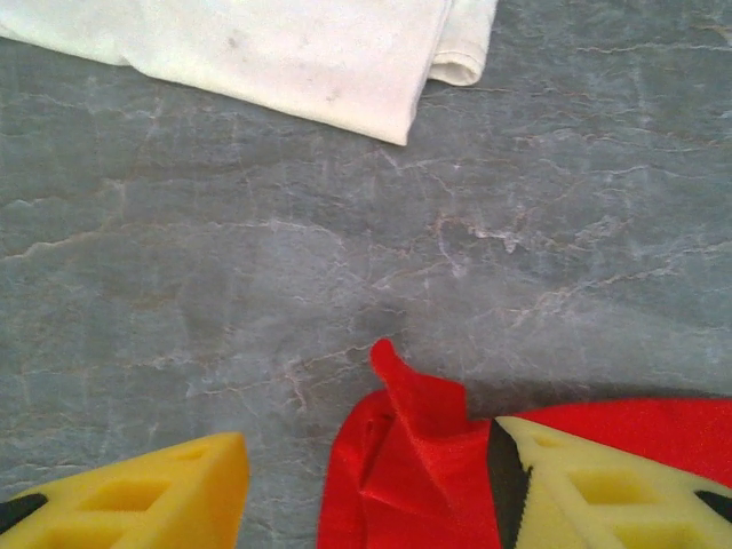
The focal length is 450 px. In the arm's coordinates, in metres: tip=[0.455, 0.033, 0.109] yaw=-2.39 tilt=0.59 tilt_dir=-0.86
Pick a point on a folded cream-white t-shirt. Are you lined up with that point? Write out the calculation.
Folded cream-white t-shirt: at (286, 46)
Where the gripper would land: (363, 390)
Gap right in the image ≈ -0.033 m
Gap up in the image ≈ 0.147 m
Image right, in the arm's axes = (cos(yaw), sin(yaw)) = (cos(-2.39), sin(-2.39)) = (-0.731, -0.683)
Image up, in the arm's axes = (-sin(yaw), cos(yaw)) = (0.683, -0.731)
Move = gap right · image right + gap up · image up = -0.033 · (-0.731, -0.683) + 0.147 · (0.683, -0.731) = (0.125, -0.085) m
Goal = tip + move = (0.455, 0.033) + (0.125, -0.085) = (0.580, -0.052) m
Length of the move = √(0.125² + (-0.085)²) = 0.151 m
Lined up (within 0.02 m)? 0.151 ≥ 0.02, so no
